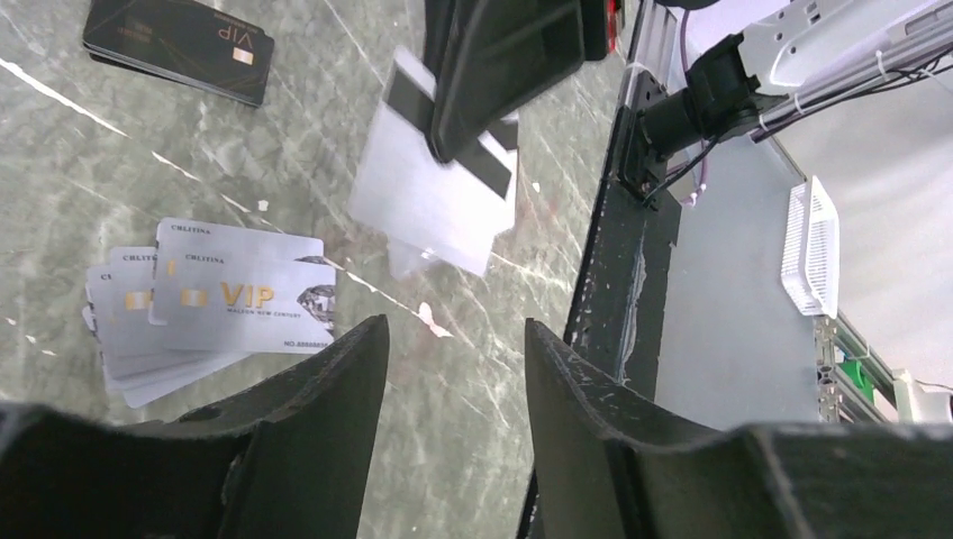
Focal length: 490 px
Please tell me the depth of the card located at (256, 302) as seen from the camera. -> 26.6 cm
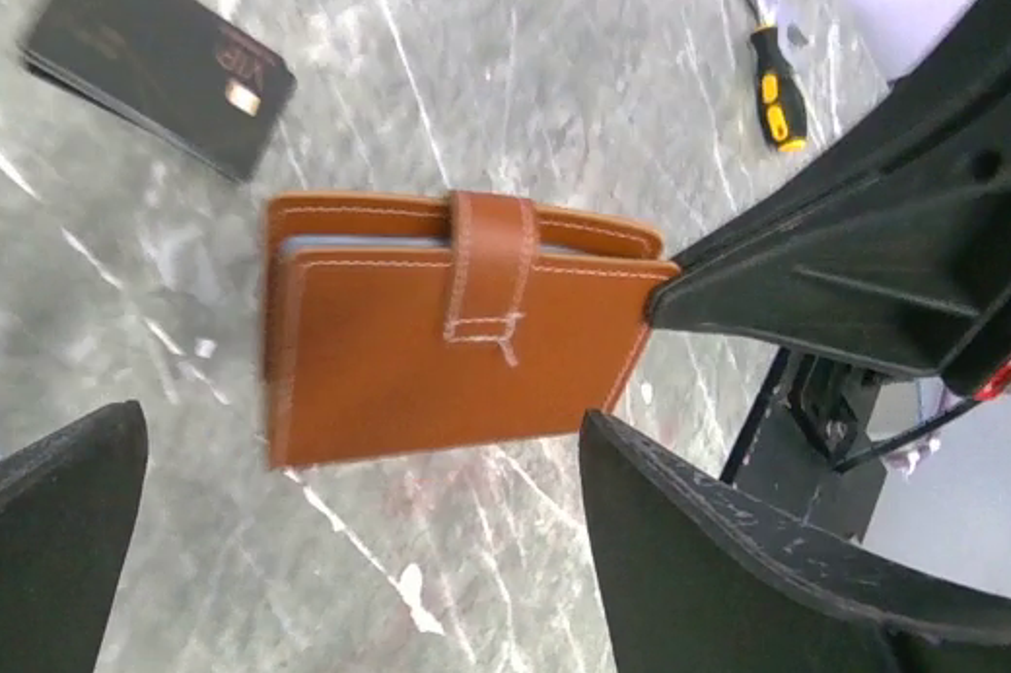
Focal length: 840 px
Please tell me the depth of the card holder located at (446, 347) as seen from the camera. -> 21.8 cm
